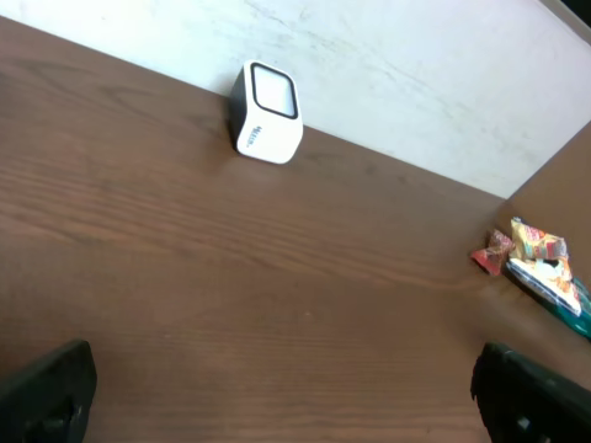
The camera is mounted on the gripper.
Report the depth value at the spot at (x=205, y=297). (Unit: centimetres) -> 34.2 centimeters.
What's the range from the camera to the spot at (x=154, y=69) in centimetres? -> 57.0 centimeters.
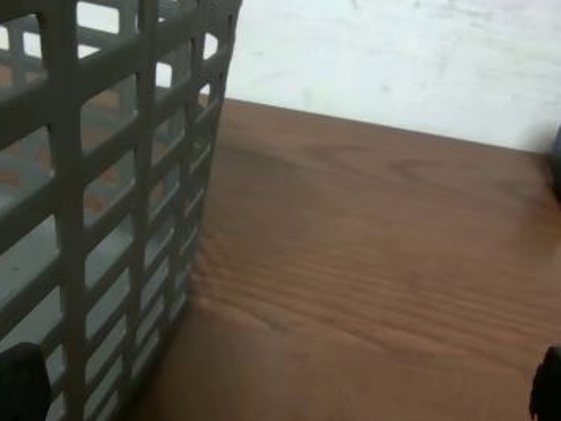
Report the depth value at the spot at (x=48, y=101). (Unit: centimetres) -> 11.0 centimeters.
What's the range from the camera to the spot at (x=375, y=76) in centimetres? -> 57.1 centimeters.
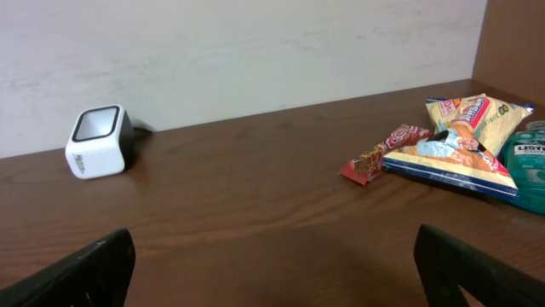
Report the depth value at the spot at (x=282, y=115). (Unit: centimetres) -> 57.9 centimeters.
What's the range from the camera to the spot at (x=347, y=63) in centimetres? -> 56.3 centimeters.
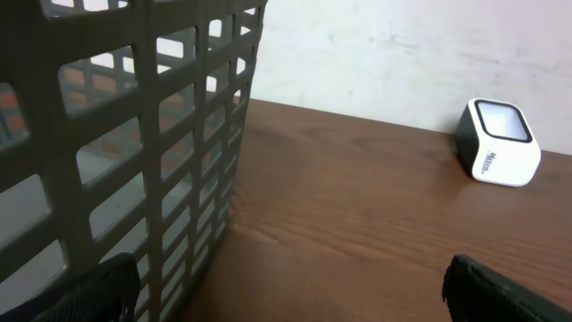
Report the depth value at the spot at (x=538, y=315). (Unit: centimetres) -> 6.1 centimeters.
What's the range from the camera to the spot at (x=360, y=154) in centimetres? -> 48.6 centimeters.
